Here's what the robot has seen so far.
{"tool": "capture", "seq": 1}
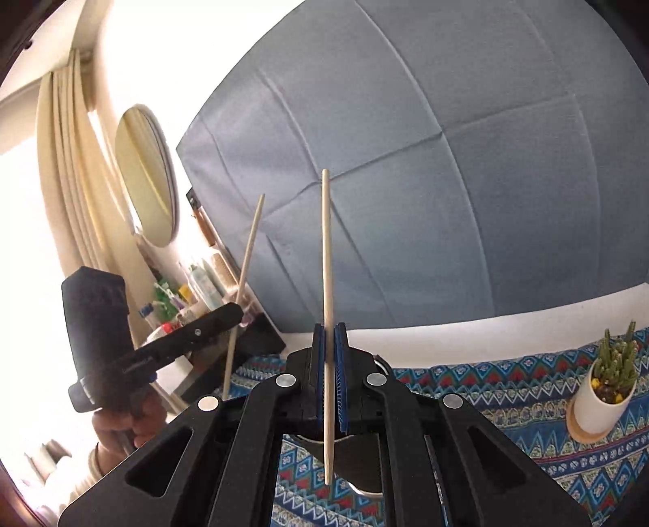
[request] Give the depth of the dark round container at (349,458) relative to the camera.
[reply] 15.5 centimeters from the camera.
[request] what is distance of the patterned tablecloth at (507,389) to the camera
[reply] That's 23.5 centimeters.
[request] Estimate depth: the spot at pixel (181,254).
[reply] About 81.8 centimeters from the camera.
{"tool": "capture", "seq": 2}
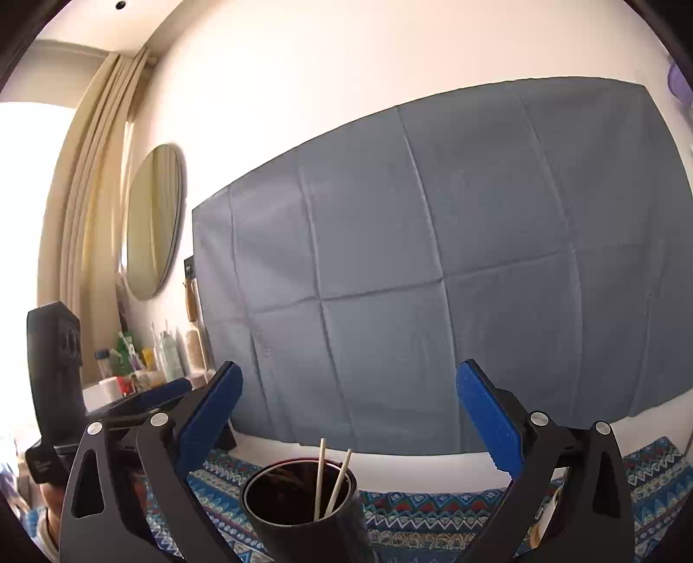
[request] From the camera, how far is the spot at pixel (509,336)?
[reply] Looks like 32.5 centimeters.
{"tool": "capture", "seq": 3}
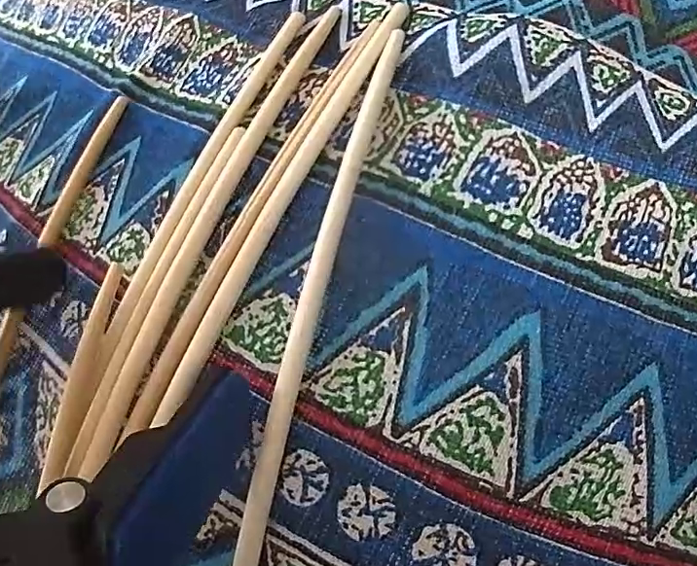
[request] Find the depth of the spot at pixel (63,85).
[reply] 18.4 centimeters, roughly.
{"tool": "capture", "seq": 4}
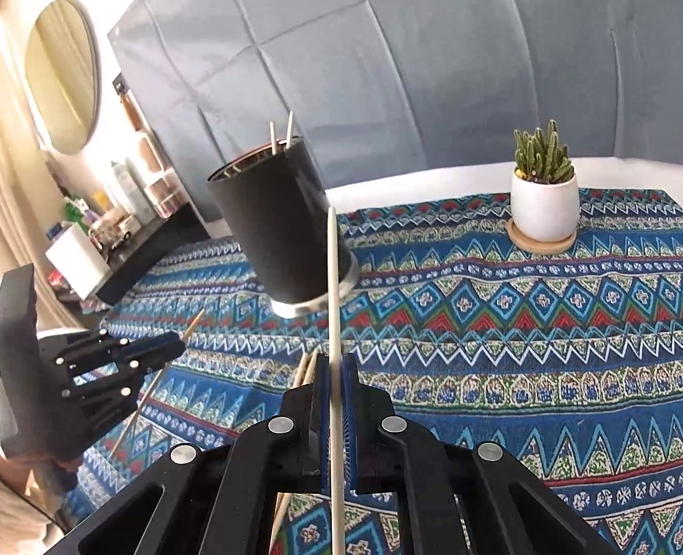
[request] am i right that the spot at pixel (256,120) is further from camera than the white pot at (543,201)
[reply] yes
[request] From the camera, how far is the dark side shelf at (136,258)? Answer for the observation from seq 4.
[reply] That's 60.9 centimeters.
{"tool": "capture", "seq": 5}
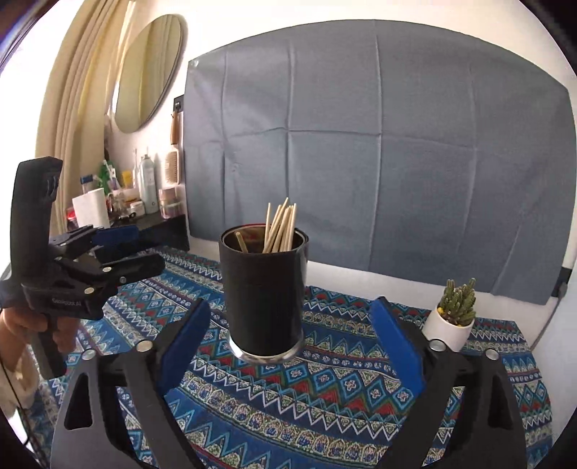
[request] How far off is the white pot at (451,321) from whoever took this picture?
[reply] 23.2 centimeters from the camera.
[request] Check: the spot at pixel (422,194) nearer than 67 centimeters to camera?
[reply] yes
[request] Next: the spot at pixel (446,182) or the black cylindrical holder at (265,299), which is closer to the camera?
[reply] The black cylindrical holder at (265,299) is nearer.
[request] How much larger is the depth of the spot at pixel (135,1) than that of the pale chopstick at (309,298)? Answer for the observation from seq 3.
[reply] Around 6.2 centimeters, I think.
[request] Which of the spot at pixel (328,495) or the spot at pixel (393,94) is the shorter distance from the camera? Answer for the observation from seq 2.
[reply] The spot at pixel (328,495) is closest.
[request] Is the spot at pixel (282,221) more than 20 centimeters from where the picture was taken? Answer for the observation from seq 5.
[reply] yes
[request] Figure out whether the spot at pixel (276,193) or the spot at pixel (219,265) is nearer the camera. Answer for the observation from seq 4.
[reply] The spot at pixel (276,193) is closest.
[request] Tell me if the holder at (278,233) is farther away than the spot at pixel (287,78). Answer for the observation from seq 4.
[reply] no
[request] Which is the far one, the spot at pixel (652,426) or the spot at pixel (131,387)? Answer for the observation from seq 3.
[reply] The spot at pixel (131,387) is further away.
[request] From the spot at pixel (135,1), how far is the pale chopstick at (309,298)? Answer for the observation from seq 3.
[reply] Straight line: 14.1 centimeters.
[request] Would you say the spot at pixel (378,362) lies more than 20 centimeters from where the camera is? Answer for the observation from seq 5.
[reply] yes
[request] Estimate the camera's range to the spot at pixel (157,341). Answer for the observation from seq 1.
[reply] Estimated at 13.7 centimeters.
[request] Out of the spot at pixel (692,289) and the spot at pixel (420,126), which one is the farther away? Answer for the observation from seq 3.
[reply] The spot at pixel (420,126) is further.
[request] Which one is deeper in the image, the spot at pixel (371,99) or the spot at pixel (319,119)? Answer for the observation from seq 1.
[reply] The spot at pixel (319,119) is further away.
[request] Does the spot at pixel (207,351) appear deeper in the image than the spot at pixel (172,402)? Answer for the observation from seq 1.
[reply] yes
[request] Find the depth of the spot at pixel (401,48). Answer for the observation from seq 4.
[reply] Close to 36.8 centimeters.
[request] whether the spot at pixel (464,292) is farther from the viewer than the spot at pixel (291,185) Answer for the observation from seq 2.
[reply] no
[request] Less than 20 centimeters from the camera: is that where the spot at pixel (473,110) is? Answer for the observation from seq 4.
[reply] no
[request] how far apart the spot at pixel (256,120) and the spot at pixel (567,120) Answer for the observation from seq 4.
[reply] Straight line: 54.1 centimeters.
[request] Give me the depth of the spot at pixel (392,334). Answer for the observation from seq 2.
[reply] Approximately 40.4 centimeters.
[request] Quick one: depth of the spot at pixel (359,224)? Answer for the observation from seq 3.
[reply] That's 13.7 centimeters.
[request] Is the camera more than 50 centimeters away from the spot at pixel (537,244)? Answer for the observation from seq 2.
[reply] no
